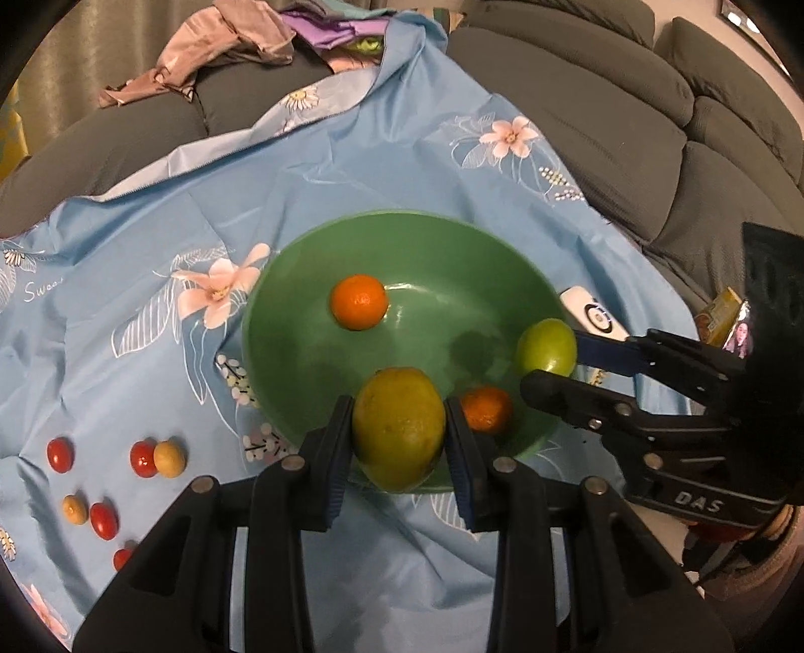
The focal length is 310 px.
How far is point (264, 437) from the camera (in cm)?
16.4
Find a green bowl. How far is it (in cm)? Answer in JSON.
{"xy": [465, 296], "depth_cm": 26.9}
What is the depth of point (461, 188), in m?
0.430
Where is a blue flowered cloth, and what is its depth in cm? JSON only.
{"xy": [431, 137], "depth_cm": 50.7}
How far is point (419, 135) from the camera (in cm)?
51.4
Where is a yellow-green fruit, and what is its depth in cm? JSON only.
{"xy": [397, 418], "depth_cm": 9.4}
